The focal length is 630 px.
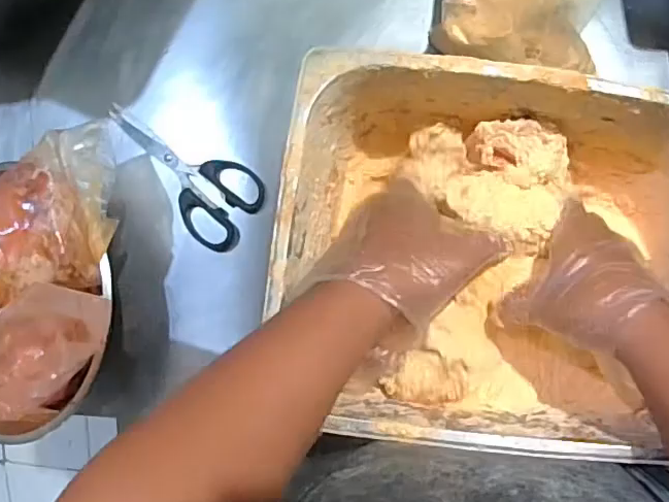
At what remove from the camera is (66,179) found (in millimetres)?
512

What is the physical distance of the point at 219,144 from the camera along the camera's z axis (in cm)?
59.0

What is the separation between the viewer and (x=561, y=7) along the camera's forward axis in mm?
480

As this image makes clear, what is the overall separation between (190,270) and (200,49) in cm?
22.4

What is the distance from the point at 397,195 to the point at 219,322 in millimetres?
218

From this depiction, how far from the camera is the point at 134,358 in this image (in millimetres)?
582

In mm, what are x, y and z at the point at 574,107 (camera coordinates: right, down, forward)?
(176, -110, 440)

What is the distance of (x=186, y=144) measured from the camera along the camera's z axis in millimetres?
597

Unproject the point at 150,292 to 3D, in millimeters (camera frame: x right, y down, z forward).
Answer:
(-176, 37, 584)

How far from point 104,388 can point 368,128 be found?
1.163 ft

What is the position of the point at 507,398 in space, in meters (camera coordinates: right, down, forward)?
(0.135, 0.116, 0.474)

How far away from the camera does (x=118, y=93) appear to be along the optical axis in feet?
2.020

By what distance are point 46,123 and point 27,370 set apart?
267 mm

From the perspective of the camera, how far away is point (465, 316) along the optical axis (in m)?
0.460

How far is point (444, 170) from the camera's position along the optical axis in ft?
1.593

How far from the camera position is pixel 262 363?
13.65 inches
